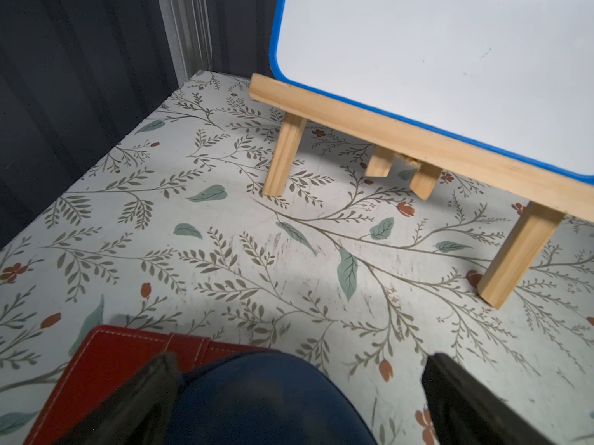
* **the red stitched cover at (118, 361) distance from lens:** 12.9 centimeters
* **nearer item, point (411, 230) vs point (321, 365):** point (321, 365)
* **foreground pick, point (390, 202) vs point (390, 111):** point (390, 111)
